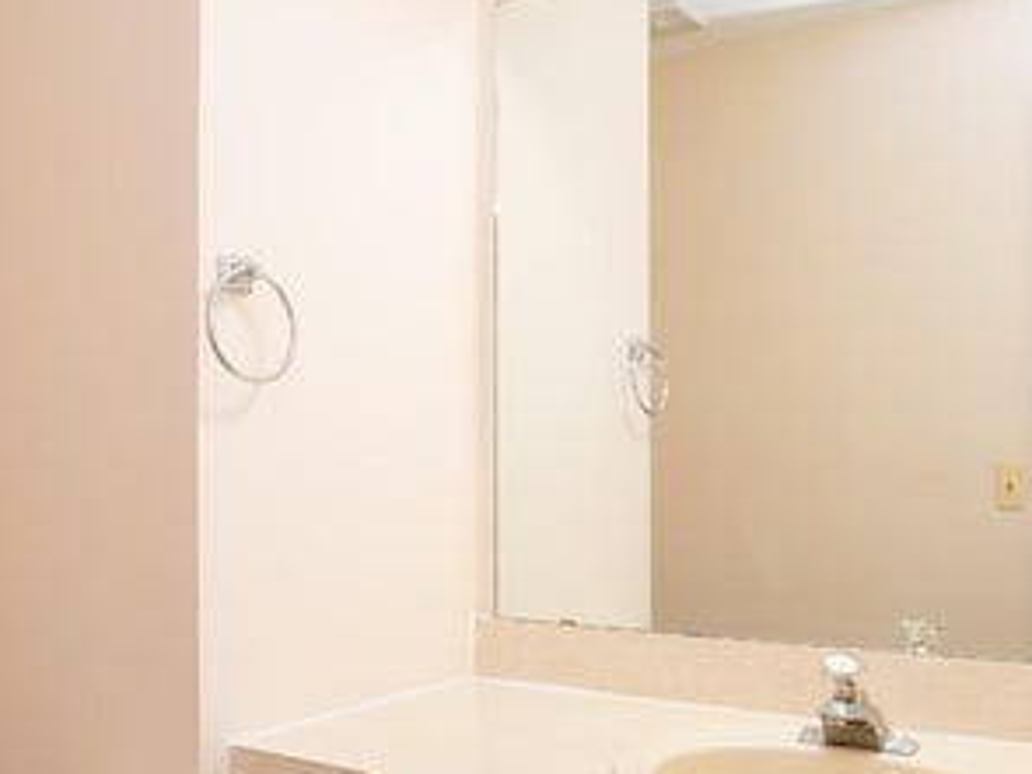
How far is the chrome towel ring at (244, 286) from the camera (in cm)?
141.5
